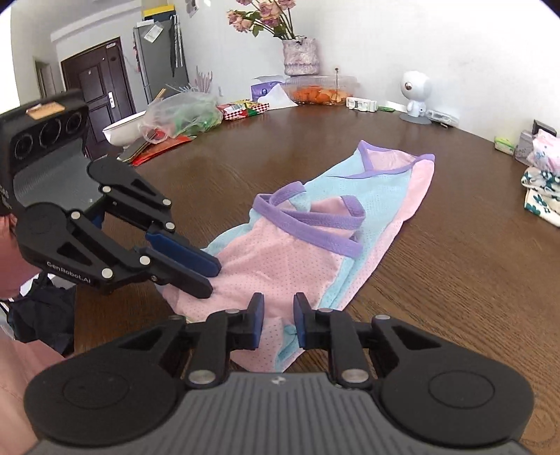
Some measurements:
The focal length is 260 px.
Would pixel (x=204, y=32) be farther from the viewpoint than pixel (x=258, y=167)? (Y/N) Y.
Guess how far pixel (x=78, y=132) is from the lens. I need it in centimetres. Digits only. 15.7
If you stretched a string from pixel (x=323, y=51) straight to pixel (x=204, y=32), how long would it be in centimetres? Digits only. 162.4
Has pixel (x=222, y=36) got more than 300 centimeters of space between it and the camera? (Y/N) N.
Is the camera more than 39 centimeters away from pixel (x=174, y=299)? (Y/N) N.
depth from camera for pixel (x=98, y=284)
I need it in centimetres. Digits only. 12.7
